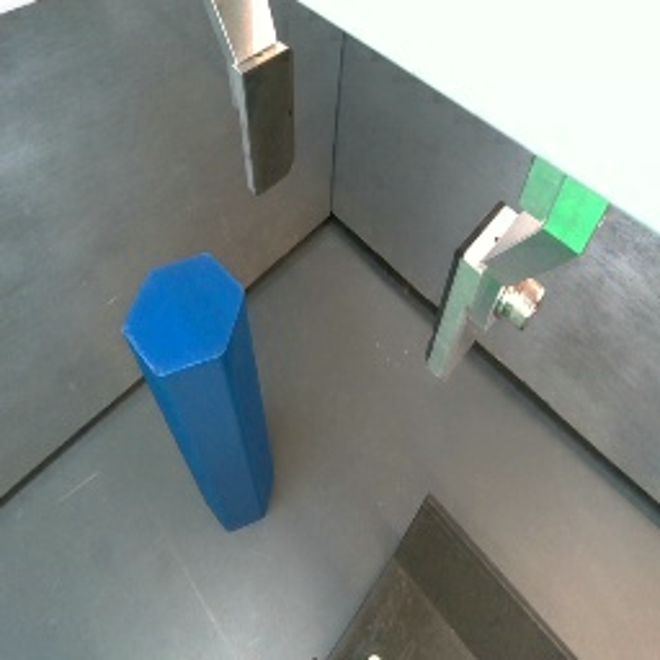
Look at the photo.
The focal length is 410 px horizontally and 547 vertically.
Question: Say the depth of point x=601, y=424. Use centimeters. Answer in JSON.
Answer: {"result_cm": 28.9}

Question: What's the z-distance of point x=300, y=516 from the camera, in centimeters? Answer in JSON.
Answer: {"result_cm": 27.9}

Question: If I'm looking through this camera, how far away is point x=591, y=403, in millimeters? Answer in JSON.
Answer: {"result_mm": 292}

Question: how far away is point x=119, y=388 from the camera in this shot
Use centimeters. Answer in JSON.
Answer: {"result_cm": 31.2}

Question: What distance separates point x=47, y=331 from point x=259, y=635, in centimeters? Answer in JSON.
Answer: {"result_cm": 21.5}

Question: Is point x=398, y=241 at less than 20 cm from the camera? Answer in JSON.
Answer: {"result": false}

